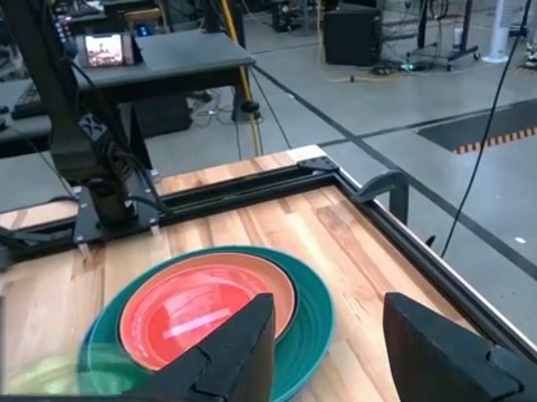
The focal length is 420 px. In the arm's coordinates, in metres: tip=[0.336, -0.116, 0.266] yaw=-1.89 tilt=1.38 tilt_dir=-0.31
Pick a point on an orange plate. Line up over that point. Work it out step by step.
Orange plate: pixel (184, 302)
Going straight down, the gripper lands: below the picture
Error right in the picture ≈ -0.155 m
Error up in the picture ≈ 0.284 m
Picture right, in the arm's axes = (cos(yaw), sin(yaw)) = (cos(-1.89), sin(-1.89)) = (-0.314, -0.949)
Picture up, in the arm's axes = (-sin(yaw), cos(yaw)) = (0.949, -0.314)
Move = error right × picture right + error up × picture up = -0.155 × (-0.314, -0.949) + 0.284 × (0.949, -0.314) = (0.318, 0.058) m
Target = tip + move = (0.336, -0.116) + (0.318, 0.058) = (0.654, -0.058) m
Distance to move = √(0.318² + 0.058²) = 0.323 m
Lined up before moving (within 0.02 m)? 0.323 ≥ 0.02, so no
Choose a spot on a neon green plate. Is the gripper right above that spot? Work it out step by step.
Neon green plate: pixel (302, 345)
Going straight down, the gripper lands: below the picture
Error right in the picture ≈ -0.021 m
Error up in the picture ≈ 0.207 m
Picture right, in the arm's axes = (cos(yaw), sin(yaw)) = (cos(-1.89), sin(-1.89)) = (-0.314, -0.949)
Picture up, in the arm's axes = (-sin(yaw), cos(yaw)) = (0.949, -0.314)
Move = error right × picture right + error up × picture up = -0.021 × (-0.314, -0.949) + 0.207 × (0.949, -0.314) = (0.203, -0.045) m
Target = tip + move = (0.336, -0.116) + (0.203, -0.045) = (0.539, -0.161) m
Distance to move = √(0.203² + (-0.045)²) = 0.208 m
Lined up (within 0.02 m)? 0.208 ≥ 0.02, so no
